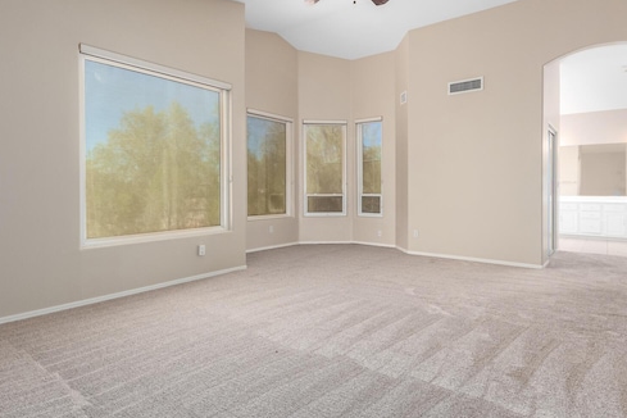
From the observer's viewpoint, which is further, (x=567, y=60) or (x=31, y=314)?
(x=567, y=60)

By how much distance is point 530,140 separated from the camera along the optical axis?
5.39m

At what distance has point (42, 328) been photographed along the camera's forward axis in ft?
10.1

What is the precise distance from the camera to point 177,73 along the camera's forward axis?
14.5 ft

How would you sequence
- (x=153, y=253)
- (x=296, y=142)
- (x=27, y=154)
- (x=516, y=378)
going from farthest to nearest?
1. (x=296, y=142)
2. (x=153, y=253)
3. (x=27, y=154)
4. (x=516, y=378)

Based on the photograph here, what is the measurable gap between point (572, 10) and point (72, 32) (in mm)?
5872

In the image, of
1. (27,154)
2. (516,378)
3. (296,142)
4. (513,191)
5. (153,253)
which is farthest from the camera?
(296,142)

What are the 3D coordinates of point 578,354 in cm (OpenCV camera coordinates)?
(176, 96, 270)

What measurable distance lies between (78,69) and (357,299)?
3.53 metres

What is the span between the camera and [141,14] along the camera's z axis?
4.03m

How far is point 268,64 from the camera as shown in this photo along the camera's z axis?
6.87 meters

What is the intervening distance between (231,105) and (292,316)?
9.79ft

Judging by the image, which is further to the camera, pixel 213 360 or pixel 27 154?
pixel 27 154

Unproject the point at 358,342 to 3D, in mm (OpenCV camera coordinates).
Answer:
(317, 960, 2845)

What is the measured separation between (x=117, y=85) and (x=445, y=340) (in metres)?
3.94

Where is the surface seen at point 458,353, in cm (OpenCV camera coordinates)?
(97, 96, 269)

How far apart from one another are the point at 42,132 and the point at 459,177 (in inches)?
212

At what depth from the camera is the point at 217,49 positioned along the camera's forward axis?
485cm

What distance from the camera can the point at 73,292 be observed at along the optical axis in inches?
142

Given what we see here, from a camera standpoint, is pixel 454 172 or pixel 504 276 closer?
pixel 504 276

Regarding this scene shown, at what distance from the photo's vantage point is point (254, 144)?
696cm

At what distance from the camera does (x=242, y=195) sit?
207 inches

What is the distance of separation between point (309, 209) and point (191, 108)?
11.9 feet
